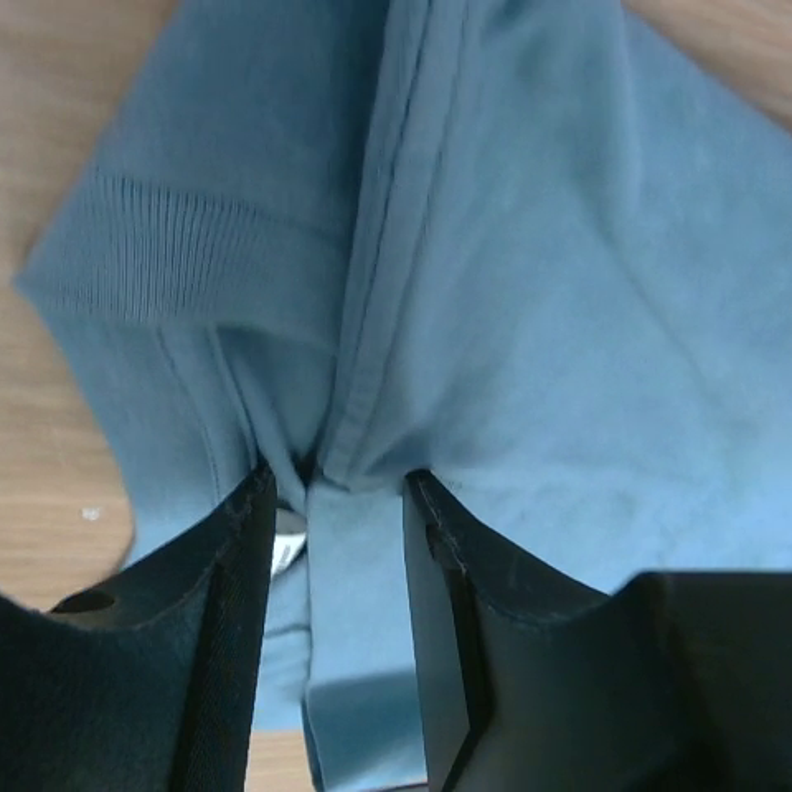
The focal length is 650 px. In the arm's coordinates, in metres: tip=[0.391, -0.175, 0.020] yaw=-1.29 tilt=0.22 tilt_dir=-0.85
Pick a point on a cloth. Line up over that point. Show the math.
Cloth: pixel (530, 264)
Spot straight below the gripper: (343, 478)
Gap right in the picture ≈ 0.037 m
Gap up in the picture ≈ 0.052 m
Picture right, in the arm's axes = (cos(yaw), sin(yaw)) = (cos(-1.29), sin(-1.29)) = (0.277, -0.961)
Picture up, in the arm's axes = (-sin(yaw), cos(yaw)) = (0.961, 0.277)
Move = gap right · picture right + gap up · picture up = 0.037 · (0.277, -0.961) + 0.052 · (0.961, 0.277) = (0.060, -0.021) m
Goal = tip + move = (0.391, -0.175) + (0.060, -0.021) = (0.451, -0.196) m
Distance to move = √(0.060² + (-0.021)²) = 0.064 m
Lined up before the move (within 0.02 m)? 0.064 ≥ 0.02, so no
